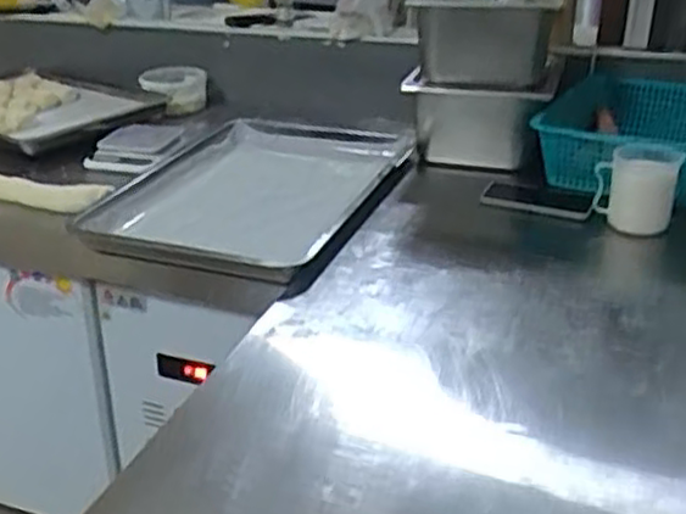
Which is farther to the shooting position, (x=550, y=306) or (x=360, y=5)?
(x=360, y=5)

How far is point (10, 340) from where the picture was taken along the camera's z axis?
1413 millimetres

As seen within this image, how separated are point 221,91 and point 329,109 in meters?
0.455

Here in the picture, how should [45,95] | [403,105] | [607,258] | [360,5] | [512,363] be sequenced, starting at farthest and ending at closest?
[45,95] → [360,5] → [403,105] → [607,258] → [512,363]

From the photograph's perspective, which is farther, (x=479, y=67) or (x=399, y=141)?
(x=399, y=141)

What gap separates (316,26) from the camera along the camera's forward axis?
1.832 metres

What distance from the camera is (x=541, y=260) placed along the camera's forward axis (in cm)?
132.8

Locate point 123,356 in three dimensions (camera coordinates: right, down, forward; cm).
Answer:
(-35.6, 16.1, 135.7)

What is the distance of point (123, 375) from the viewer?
1.380m

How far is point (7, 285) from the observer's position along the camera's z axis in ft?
4.470

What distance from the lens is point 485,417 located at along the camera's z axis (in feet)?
3.196

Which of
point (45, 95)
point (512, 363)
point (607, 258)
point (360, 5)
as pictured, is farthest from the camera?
point (45, 95)

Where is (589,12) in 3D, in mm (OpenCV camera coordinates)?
(608, -604, 2120)

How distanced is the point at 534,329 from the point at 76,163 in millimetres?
932

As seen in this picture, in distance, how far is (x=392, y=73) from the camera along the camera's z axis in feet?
5.023

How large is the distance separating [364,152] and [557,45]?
1.299ft

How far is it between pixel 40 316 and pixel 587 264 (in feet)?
2.871

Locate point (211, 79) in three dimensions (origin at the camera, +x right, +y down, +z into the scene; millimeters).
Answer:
(-307, -414, 1956)

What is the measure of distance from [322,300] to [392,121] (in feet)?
1.828

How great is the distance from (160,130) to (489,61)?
656mm

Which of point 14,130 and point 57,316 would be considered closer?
point 57,316

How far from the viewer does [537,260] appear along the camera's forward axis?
52.50 inches

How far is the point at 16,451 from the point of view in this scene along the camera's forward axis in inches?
59.77
